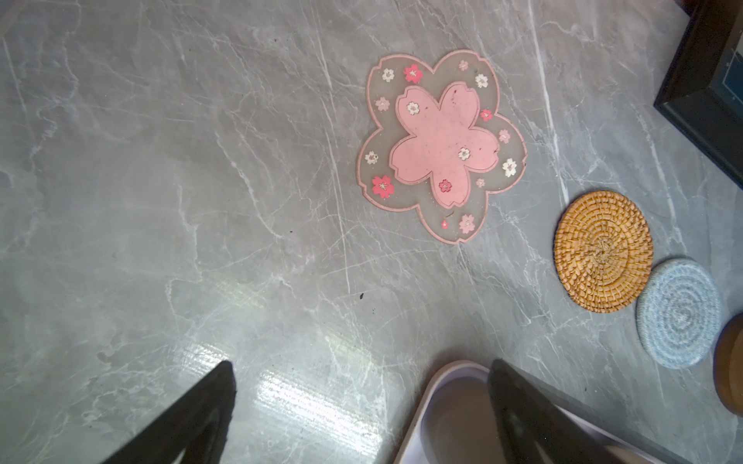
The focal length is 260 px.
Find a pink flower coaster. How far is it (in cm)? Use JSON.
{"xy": [442, 155], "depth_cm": 22.0}
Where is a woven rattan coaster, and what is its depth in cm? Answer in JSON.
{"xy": [602, 237], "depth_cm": 24.8}
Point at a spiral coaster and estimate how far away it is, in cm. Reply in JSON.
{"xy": [666, 324], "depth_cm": 26.1}
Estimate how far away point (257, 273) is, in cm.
19.3
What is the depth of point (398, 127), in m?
0.213
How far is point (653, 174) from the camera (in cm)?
26.7
